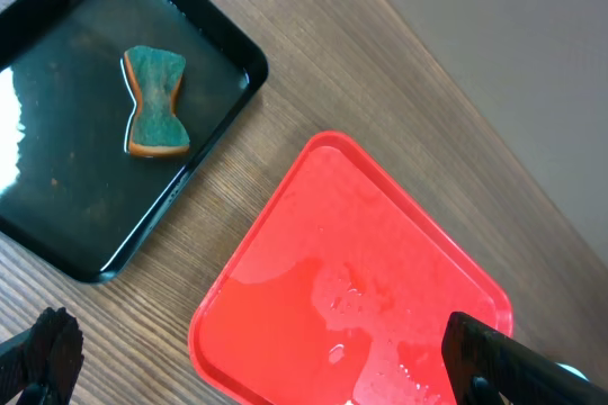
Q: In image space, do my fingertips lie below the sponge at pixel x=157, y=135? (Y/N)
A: Y.
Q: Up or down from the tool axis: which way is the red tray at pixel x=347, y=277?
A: For pointing at the red tray at pixel x=347, y=277, the required vertical shift in gripper coordinates is down.
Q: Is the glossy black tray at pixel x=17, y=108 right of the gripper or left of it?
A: Hmm, left.
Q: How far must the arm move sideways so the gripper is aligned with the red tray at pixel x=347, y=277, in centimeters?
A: For the red tray at pixel x=347, y=277: 9.8 centimeters right.
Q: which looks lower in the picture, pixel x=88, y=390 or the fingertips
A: Pixel x=88, y=390 is lower in the picture.
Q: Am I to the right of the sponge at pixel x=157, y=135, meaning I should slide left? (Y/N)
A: Y.
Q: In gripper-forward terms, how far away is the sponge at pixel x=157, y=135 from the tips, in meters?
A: The sponge at pixel x=157, y=135: 0.236 meters.
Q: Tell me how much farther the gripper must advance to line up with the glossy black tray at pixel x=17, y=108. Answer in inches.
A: Around 9.0 inches to go.
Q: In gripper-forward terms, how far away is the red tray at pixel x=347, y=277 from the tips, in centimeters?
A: 26.5 centimeters.
